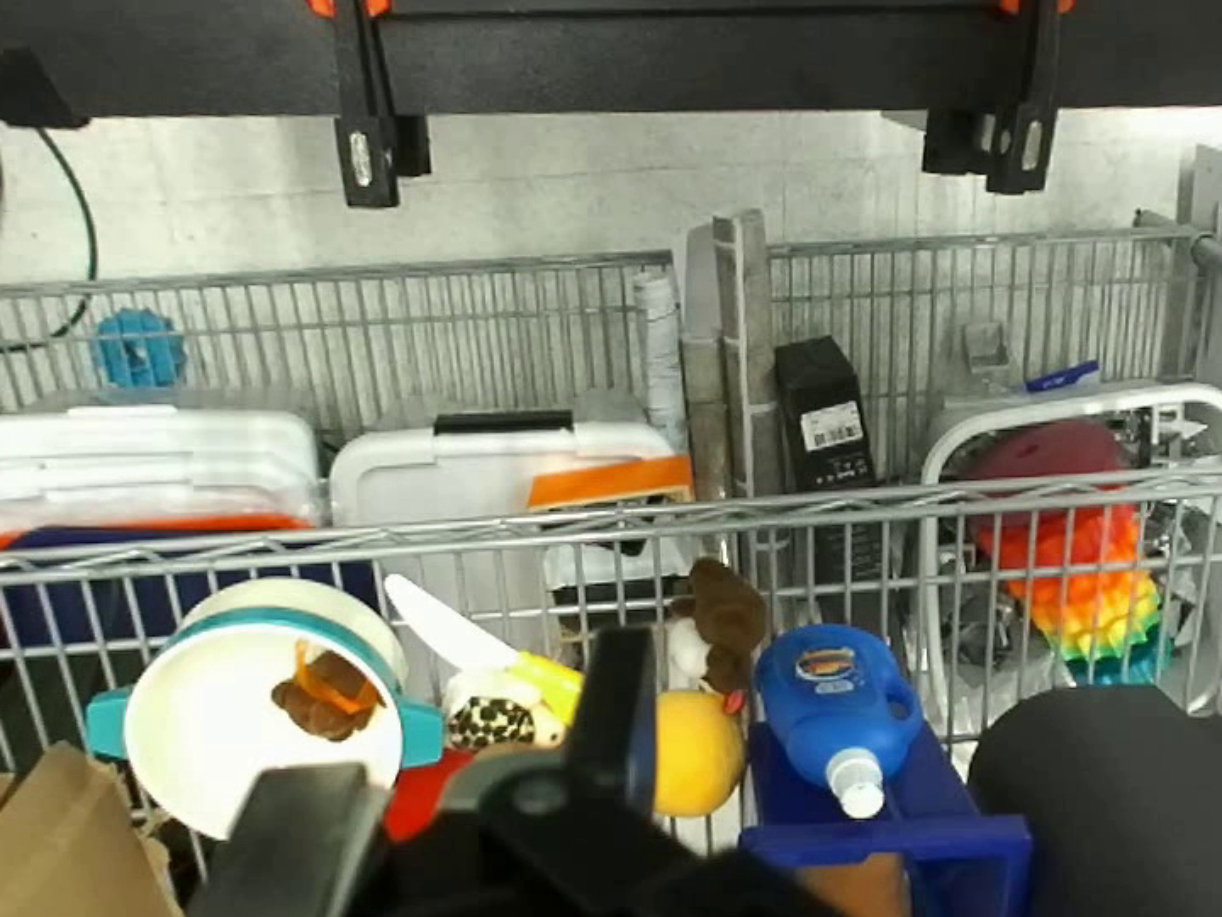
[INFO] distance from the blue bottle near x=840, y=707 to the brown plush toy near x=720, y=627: 74 mm
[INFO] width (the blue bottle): 70 mm
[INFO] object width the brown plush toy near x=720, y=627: 46 mm
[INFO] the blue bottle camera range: 596 mm
